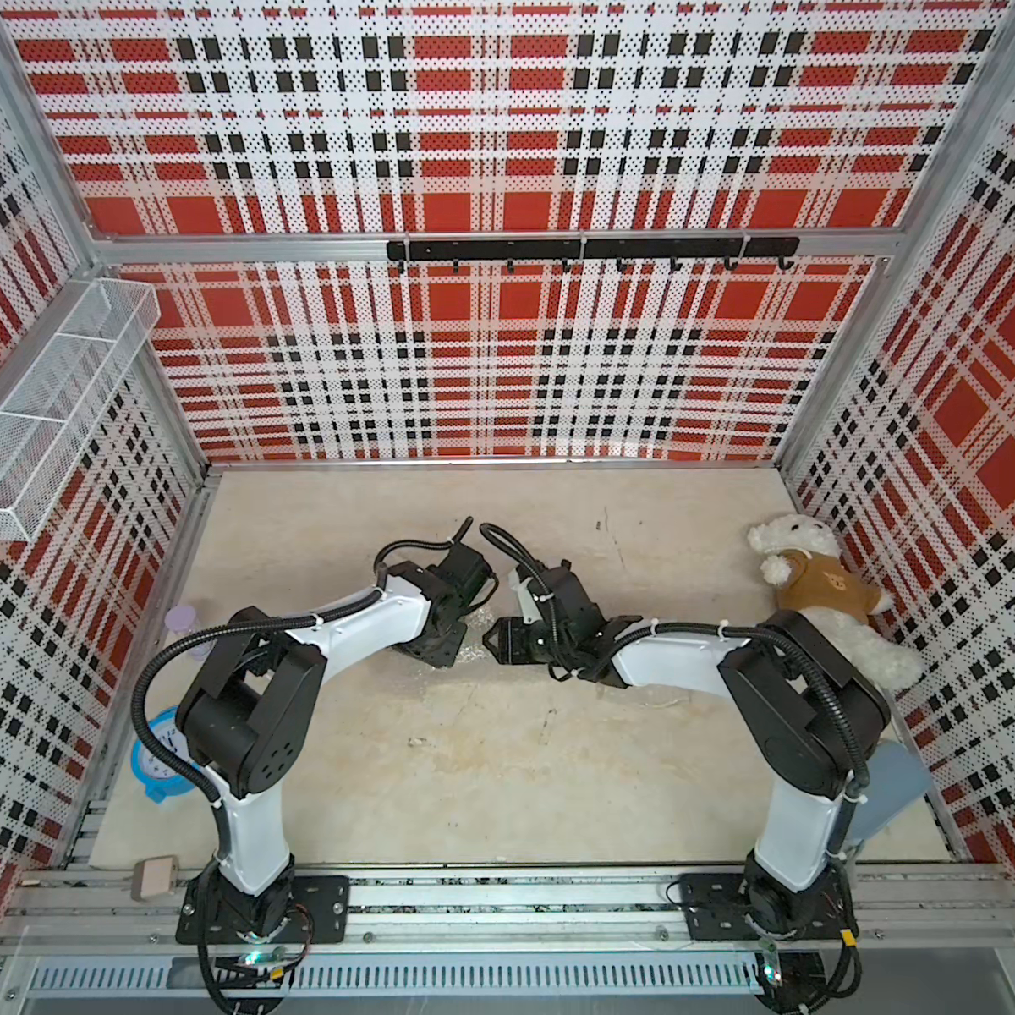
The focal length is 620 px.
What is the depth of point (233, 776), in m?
0.490
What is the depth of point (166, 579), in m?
1.117
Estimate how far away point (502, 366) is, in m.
1.121
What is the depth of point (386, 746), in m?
0.881
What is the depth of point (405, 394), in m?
1.169
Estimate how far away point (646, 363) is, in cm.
111.5
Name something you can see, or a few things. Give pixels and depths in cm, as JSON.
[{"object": "white teddy bear brown shirt", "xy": [801, 556], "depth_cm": 98.0}, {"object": "white wire mesh shelf", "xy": [68, 381], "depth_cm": 81.5}]
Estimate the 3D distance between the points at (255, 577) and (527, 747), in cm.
54.1
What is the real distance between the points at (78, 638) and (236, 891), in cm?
47.0
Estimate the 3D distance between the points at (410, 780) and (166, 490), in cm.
71.6
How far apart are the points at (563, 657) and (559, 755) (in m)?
0.218
